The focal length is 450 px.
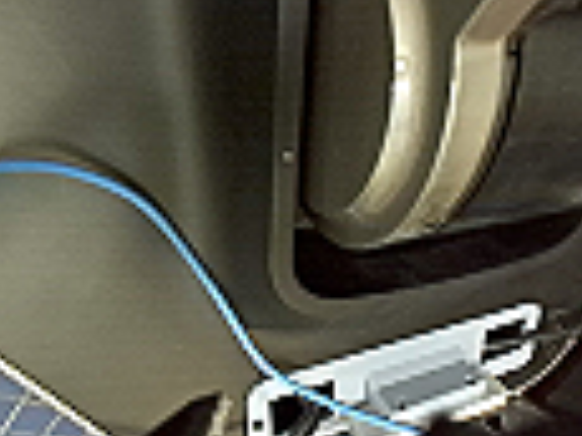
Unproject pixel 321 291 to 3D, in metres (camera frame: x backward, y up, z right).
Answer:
(-0.209, -0.034, 0.014)

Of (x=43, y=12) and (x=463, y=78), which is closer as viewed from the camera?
(x=463, y=78)

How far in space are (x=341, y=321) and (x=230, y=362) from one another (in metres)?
0.06

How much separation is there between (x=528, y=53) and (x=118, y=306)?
17.5 centimetres

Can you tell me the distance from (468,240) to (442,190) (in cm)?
15.1

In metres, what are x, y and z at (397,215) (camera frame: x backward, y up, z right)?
(-0.141, 0.001, 0.033)

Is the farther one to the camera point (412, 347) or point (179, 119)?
point (412, 347)

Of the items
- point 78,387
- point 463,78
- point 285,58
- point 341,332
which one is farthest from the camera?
point 341,332

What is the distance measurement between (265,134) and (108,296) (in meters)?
0.10

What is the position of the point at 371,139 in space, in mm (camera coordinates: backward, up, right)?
(-137, 23, 24)

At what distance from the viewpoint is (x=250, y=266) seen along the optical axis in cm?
20.4

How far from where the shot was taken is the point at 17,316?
0.582ft

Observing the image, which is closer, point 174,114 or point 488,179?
point 488,179

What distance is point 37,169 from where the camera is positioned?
0.15m

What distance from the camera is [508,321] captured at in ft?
1.01

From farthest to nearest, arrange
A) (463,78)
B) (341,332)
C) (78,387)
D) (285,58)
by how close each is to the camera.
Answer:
(341,332) → (78,387) → (285,58) → (463,78)

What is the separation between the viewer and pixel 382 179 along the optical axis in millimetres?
139

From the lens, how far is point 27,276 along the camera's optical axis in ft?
0.57

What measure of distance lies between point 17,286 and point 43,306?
0.01m

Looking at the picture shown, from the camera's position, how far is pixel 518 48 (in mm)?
121

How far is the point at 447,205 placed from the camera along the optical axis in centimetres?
14.0

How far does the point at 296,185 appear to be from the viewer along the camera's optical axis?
0.17 metres

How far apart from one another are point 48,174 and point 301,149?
95 mm
